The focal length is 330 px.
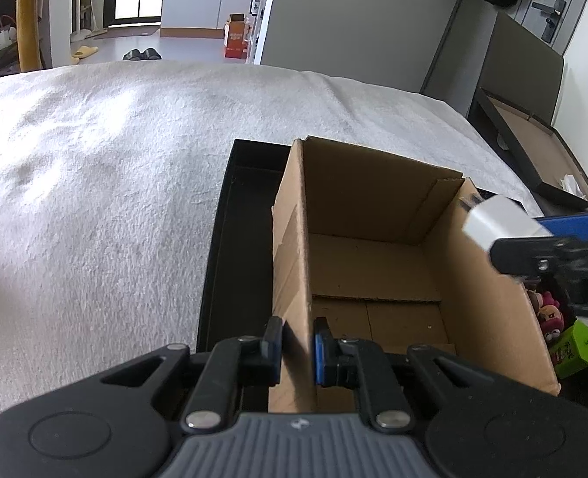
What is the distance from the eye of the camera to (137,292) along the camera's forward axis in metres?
0.23

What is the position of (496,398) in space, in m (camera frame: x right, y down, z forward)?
(0.047, 0.037, 0.058)

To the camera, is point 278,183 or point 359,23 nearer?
point 278,183

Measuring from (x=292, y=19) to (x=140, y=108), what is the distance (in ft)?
4.04

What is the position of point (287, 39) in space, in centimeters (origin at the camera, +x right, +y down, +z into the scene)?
(-3.6, -98.1, 138.2)

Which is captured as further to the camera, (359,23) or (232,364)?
(359,23)

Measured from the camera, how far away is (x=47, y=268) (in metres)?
0.22

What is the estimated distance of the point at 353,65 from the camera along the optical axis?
1520 mm

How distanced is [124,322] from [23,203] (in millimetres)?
203

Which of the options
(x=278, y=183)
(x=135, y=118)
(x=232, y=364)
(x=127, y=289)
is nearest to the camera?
(x=232, y=364)

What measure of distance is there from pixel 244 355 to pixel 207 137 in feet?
1.19

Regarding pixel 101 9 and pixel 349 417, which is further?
pixel 101 9

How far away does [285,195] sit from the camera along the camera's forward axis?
0.22 metres

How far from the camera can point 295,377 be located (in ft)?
0.41

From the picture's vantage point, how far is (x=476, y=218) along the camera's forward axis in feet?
0.54

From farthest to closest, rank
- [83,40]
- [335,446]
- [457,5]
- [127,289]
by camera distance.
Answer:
[83,40]
[457,5]
[127,289]
[335,446]

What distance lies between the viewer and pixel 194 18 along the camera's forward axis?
2128 mm

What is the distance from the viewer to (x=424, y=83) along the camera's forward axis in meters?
1.62

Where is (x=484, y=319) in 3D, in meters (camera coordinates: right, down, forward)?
(0.139, 0.058, 0.202)

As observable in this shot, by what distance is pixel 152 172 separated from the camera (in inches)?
12.76

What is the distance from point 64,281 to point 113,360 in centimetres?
8.4

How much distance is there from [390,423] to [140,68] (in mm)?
719

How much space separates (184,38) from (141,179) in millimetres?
2562
